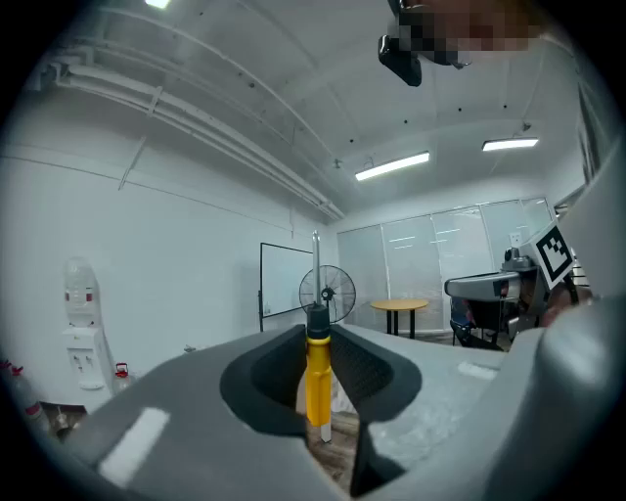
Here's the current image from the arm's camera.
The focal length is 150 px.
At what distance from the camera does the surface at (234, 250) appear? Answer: 1.65 meters from the camera.
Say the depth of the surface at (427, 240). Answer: The camera is 2.36 meters from the surface at (427, 240).
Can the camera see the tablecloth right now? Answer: no
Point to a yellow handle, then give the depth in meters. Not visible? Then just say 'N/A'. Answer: (317, 377), 0.10 meters
